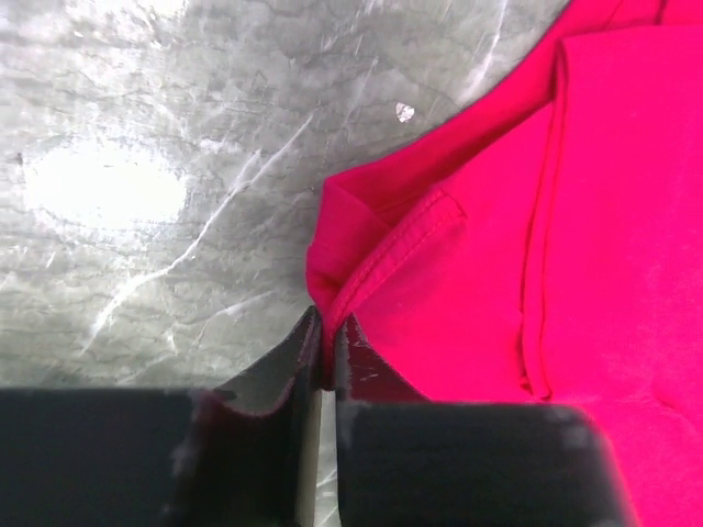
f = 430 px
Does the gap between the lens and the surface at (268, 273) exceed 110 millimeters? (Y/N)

Y

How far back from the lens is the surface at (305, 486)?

About 77 millimeters.

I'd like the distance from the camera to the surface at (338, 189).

153 millimeters, roughly.

